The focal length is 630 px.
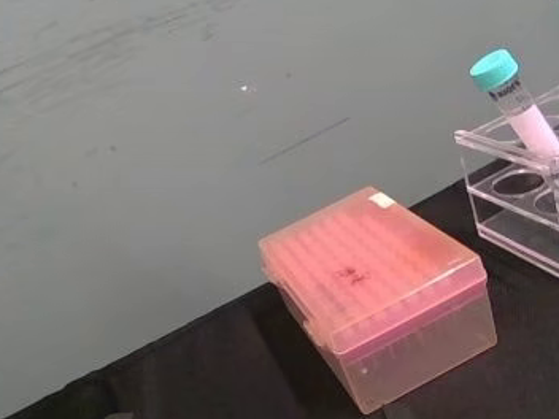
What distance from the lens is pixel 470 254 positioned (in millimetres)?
310

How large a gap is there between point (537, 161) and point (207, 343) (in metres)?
0.229

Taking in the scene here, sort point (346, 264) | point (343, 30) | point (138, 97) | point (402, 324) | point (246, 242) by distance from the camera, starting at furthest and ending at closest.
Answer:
point (246, 242)
point (343, 30)
point (138, 97)
point (346, 264)
point (402, 324)

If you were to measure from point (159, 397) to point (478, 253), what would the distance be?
0.217m

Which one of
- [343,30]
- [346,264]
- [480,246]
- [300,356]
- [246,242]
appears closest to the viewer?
[346,264]

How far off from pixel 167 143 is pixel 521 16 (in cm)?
47.2

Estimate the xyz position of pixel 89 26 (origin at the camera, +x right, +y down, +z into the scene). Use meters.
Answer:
(-0.190, -0.184, 0.607)

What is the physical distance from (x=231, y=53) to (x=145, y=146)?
13.7 centimetres

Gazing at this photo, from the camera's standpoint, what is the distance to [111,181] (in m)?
0.669

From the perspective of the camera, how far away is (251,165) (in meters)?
0.724

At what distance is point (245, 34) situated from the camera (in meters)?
0.668

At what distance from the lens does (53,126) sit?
0.626 metres

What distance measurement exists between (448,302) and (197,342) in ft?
0.592

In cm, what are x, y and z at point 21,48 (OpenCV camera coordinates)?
(-25.3, -15.8, 59.1)

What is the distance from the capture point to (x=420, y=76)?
766mm

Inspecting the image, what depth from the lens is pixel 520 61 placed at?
81.4 centimetres

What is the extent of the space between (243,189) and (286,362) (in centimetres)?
37.9

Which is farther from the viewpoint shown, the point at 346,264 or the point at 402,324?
the point at 346,264

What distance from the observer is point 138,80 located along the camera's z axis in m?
0.643

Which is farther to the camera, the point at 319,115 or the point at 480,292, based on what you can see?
the point at 319,115

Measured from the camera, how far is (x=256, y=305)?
434mm

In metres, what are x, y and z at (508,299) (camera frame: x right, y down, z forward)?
(0.126, 0.049, 0.356)

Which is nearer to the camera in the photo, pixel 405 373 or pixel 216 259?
pixel 405 373
